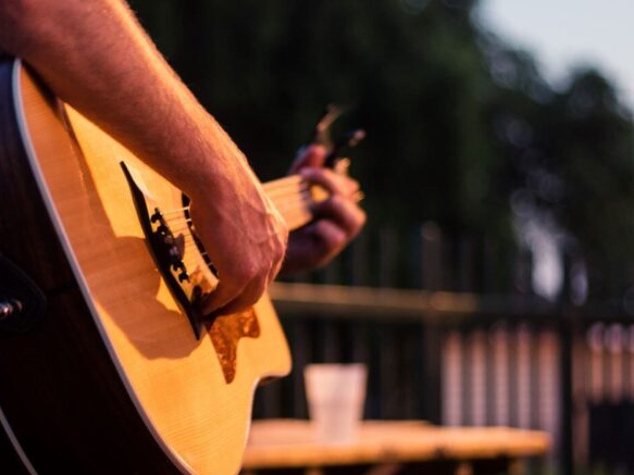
In this image, is the fretboard narrower than 0.074 m?
yes

0.1 m of clearance, enough for the plastic cup?
yes

The acoustic guitar located at (108,302) or the plastic cup, farther from camera?
plastic cup

What distance separates the fretboard from the camera in meters? A rough figure will do.
1.7

